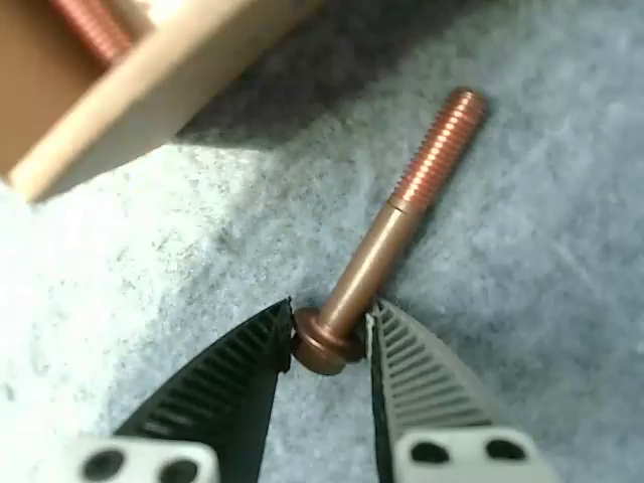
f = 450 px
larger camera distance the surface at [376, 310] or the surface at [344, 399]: surface at [344, 399]
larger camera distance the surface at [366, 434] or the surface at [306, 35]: surface at [366, 434]
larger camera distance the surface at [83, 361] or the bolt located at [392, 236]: surface at [83, 361]
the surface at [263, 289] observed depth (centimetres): 12.7
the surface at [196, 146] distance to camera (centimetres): 11.4
